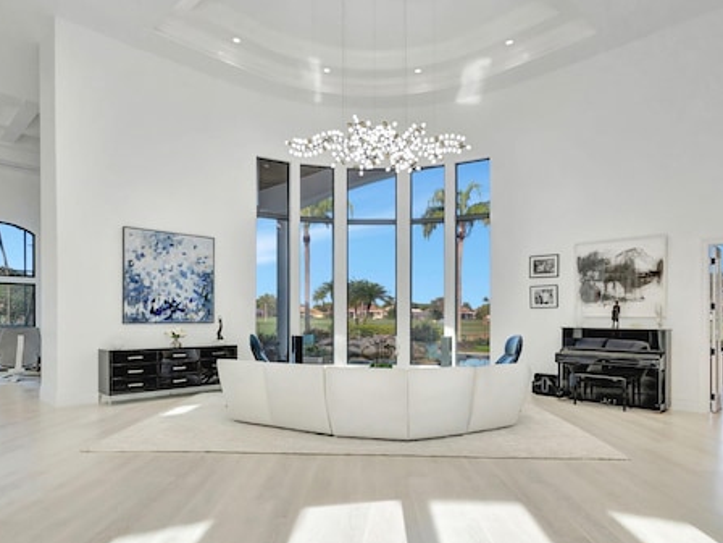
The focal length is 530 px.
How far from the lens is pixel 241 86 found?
29.9ft

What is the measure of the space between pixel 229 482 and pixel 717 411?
6.16 metres

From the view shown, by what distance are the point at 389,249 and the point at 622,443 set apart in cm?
586

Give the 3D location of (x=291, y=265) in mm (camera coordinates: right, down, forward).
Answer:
(-1291, -95, 9836)

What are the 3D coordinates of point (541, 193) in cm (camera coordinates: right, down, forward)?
(286, -123, 850)

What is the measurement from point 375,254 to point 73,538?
306 inches

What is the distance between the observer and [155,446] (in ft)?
15.4

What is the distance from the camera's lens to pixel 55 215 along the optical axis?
6.89 metres

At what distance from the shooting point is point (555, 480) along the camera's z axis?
3.85 m

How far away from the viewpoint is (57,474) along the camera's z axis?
13.0ft

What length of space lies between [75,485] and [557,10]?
25.4 ft

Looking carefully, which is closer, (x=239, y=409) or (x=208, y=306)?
(x=239, y=409)

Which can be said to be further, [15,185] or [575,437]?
[15,185]

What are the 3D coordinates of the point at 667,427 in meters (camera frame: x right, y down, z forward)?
(3.34, 1.70, 5.73)

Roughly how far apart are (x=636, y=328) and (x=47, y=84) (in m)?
8.48

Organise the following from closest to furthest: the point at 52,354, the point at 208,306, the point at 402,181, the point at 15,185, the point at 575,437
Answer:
1. the point at 575,437
2. the point at 52,354
3. the point at 208,306
4. the point at 402,181
5. the point at 15,185

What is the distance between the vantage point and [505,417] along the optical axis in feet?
17.8

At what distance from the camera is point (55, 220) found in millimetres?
6892

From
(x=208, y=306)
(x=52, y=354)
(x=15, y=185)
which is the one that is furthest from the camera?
(x=15, y=185)

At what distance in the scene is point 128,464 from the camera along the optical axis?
13.8ft

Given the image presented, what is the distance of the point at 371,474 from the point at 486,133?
22.7 feet

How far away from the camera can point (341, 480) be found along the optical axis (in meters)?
3.85

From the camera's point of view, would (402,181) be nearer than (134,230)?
No
